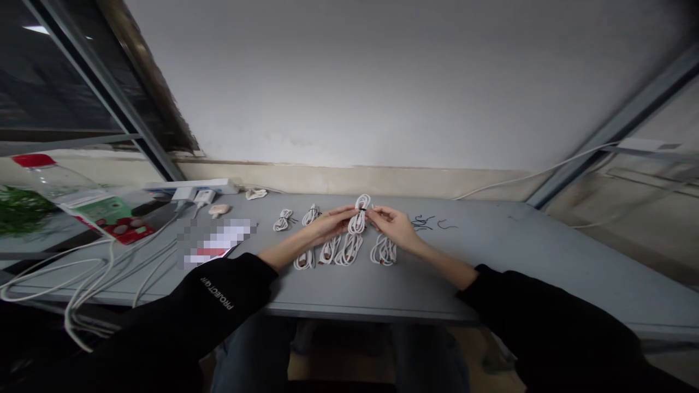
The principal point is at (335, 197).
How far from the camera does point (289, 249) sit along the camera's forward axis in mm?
282

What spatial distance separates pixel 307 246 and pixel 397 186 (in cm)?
38.0

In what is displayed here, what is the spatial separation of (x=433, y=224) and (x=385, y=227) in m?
0.204

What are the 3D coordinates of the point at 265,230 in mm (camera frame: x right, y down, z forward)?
(-168, 104, 412)

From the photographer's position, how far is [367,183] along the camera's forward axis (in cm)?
53.8

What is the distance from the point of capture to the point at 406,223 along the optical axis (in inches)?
11.72

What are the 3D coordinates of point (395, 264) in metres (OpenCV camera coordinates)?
(0.113, 0.167, 0.324)

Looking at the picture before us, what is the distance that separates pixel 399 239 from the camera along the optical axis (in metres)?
0.288

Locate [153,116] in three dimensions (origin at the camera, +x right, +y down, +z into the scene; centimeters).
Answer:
(-47.4, -27.7, 44.7)

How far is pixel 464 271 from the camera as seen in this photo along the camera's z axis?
24.3cm

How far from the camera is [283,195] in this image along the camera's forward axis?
56.5cm

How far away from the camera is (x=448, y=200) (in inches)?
21.96

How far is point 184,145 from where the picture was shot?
50.5 centimetres

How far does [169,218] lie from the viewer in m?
0.429

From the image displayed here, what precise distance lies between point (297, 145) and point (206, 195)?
0.332 m

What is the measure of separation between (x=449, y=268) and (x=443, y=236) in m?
0.147
